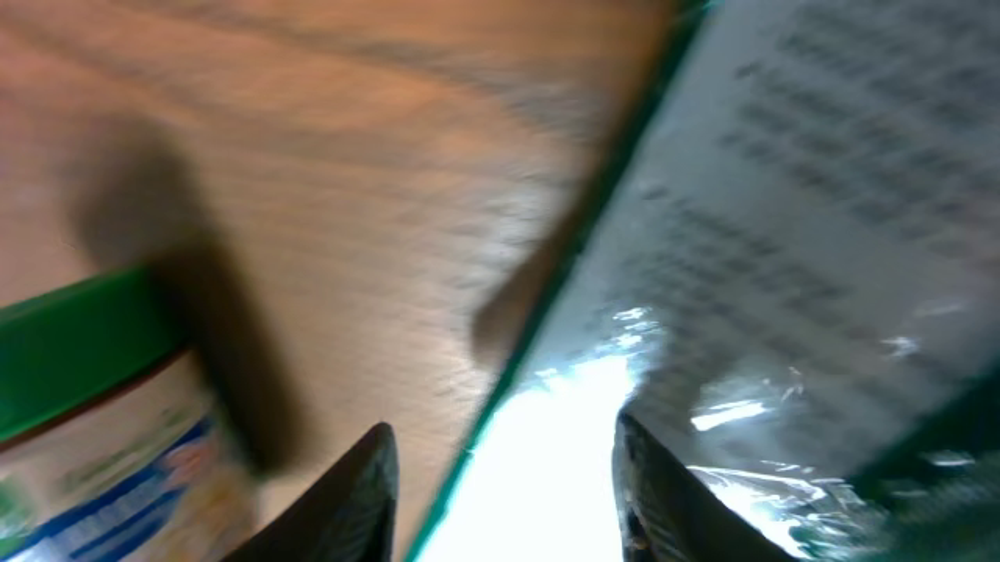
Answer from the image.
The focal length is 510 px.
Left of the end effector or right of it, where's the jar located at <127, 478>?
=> Left, that's it.
